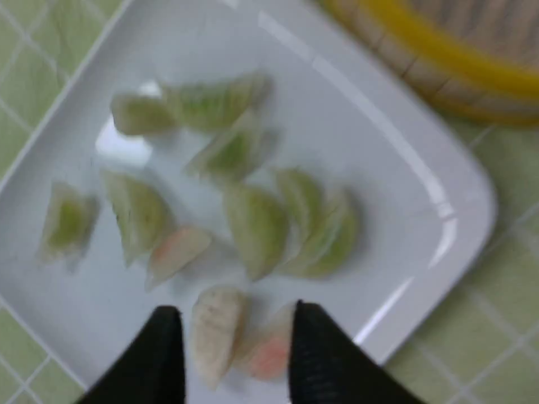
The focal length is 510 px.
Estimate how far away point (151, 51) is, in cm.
29.7
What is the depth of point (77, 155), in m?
0.312
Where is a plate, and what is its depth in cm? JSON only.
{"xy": [353, 127], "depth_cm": 27.9}
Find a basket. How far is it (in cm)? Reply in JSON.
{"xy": [475, 51], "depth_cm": 20.8}
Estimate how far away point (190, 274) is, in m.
0.305
